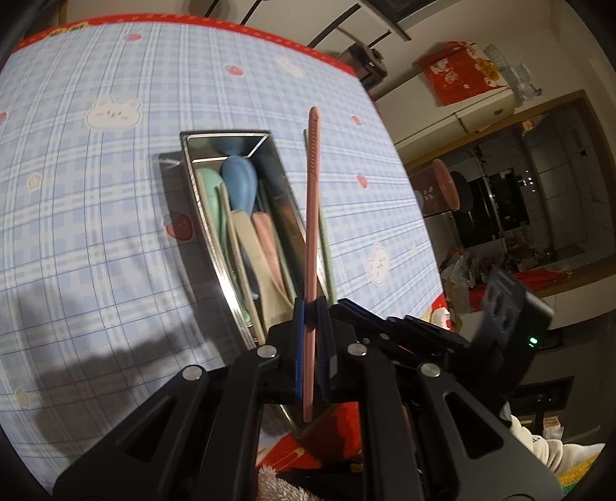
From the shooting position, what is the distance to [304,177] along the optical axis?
298 mm

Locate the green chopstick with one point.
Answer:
(323, 239)

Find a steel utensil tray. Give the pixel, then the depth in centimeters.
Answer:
(200, 200), 16.5 centimeters

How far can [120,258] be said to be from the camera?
14.7 centimetres

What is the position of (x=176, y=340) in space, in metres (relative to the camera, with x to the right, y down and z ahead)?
(-0.107, 0.076, 0.161)

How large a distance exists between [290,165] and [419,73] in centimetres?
192.9

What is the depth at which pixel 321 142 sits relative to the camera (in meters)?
0.340

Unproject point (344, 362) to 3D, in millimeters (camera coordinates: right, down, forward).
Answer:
(13, 40, 75)

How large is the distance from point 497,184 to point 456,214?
85.1 cm

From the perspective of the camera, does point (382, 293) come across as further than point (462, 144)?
No

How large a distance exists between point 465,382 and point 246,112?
0.363 metres

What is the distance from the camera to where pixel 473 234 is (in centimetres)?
281.4

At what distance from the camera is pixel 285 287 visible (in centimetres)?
22.9

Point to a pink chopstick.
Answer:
[312, 200]

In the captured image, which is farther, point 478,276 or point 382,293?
point 478,276

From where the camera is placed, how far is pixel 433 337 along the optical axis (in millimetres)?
173

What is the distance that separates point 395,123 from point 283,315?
6.017ft

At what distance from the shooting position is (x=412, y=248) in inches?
17.31

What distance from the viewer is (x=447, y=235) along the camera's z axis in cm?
294.1

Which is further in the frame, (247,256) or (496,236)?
(496,236)
